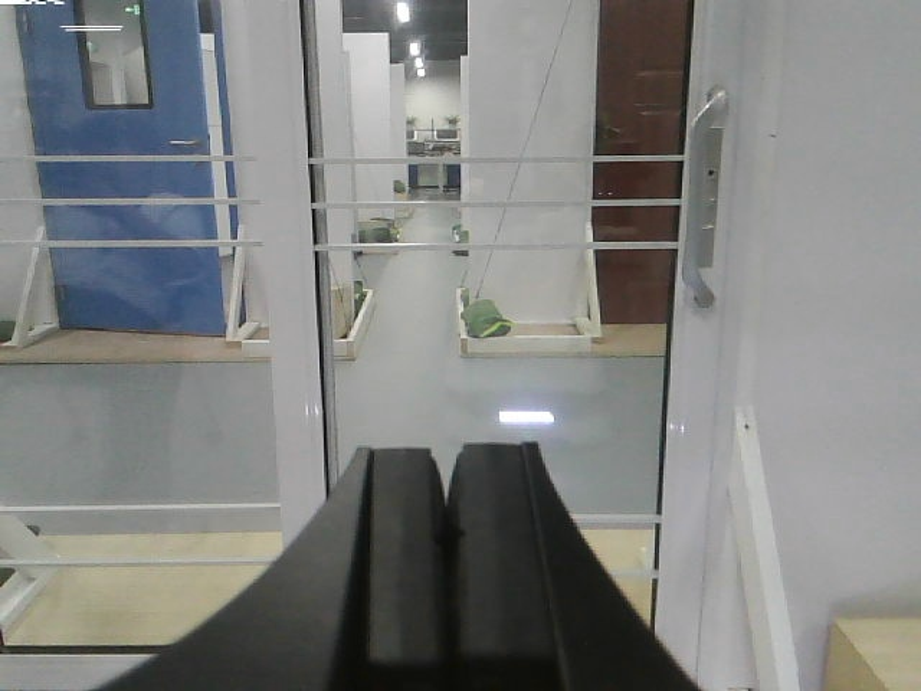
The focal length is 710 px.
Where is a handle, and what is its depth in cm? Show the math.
Location: (705, 154)
Edges: (696, 304), (711, 90)
Size in the image = √((711 − 696)² + (304 − 90)²) = 215 px
True size ≈ 32.4 cm
Distance = focal length × true size / size in the image = 710 × 32.4 / 215 = 107.0 cm
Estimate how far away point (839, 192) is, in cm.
111.6
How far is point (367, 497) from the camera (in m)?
0.10
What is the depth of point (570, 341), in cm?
117.5
